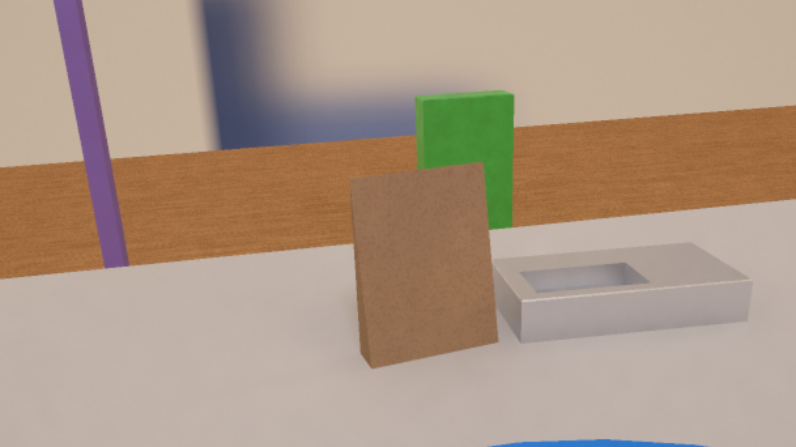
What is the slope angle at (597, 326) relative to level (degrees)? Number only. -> 90
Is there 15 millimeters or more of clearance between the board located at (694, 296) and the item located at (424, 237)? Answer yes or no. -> no
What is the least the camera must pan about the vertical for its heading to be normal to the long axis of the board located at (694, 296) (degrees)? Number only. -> 8
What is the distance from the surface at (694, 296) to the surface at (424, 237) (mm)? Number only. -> 103
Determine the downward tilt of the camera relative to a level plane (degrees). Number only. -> 17
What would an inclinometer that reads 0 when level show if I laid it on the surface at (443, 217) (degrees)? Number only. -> 79
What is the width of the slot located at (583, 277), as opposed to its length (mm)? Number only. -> 22
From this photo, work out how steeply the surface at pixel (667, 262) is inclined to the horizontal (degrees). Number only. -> 0
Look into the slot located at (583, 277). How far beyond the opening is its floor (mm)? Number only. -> 8
